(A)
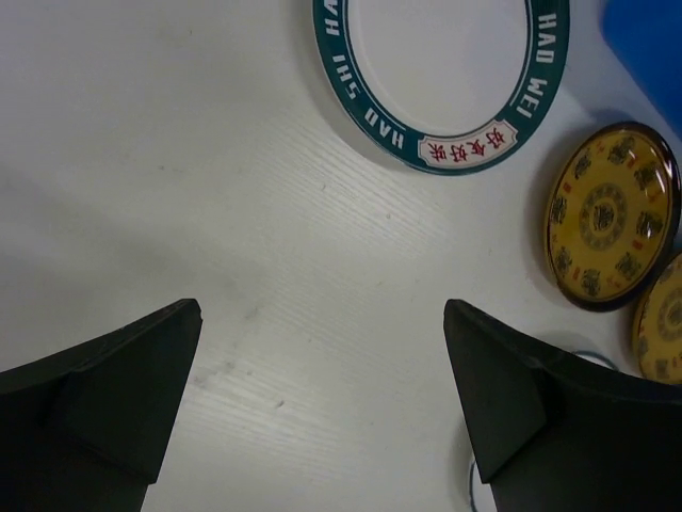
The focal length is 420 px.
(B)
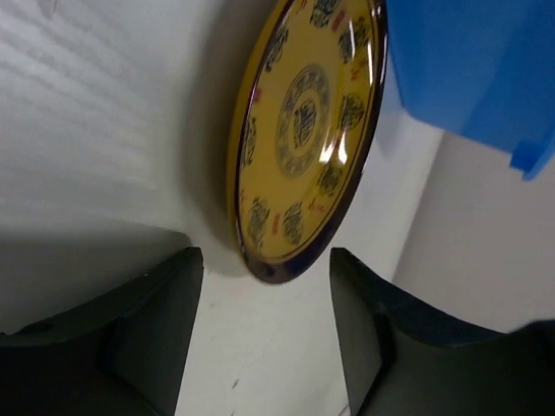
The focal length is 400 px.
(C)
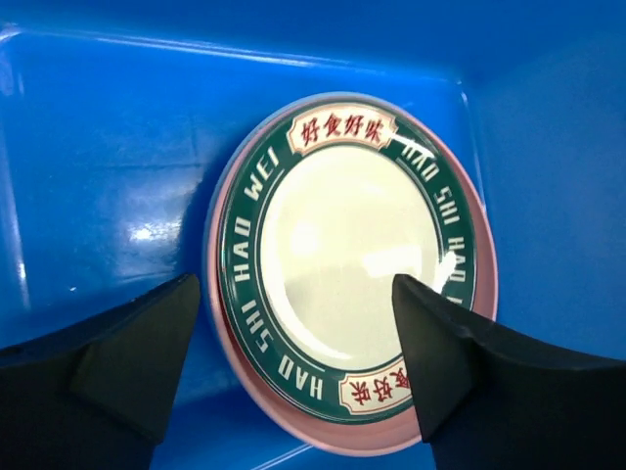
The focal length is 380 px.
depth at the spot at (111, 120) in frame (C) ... 18.5 cm
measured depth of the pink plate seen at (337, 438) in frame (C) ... 19.2 cm
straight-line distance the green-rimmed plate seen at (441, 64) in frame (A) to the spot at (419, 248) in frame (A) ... 11.9 cm
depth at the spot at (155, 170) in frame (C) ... 19.4 cm
